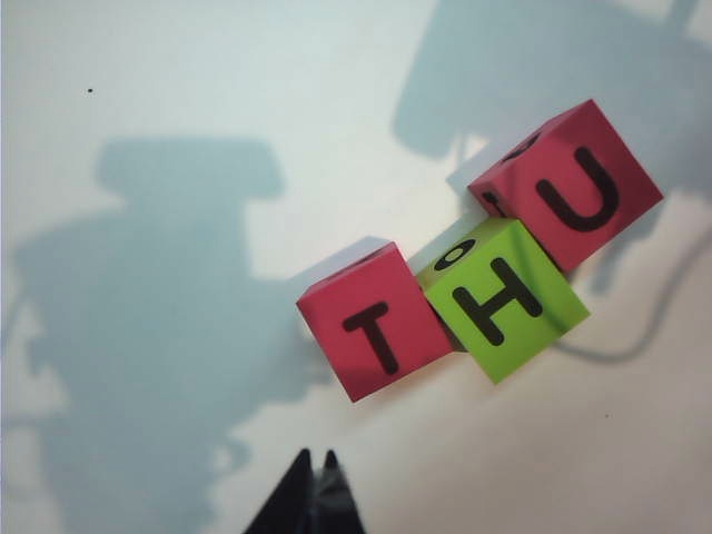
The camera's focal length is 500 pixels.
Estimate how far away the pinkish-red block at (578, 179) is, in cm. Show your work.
Actual size ~ 5.0 cm
Edges: (524, 223), (624, 144)
Size in the image = sqrt((624 - 524)**2 + (223 - 144)**2) = 127 px
Depth = focal length * actual size / size in the image = 500 * 5.0 / 127 = 19.7 cm
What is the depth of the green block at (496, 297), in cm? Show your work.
Actual size ~ 4.9 cm
Edges: (452, 331), (548, 259)
Size in the image = sqrt((548 - 452)**2 + (331 - 259)**2) = 120 px
Depth = focal length * actual size / size in the image = 500 * 4.9 / 120 = 20.4 cm
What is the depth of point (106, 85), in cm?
25.4
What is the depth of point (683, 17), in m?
0.24
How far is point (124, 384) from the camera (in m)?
0.27
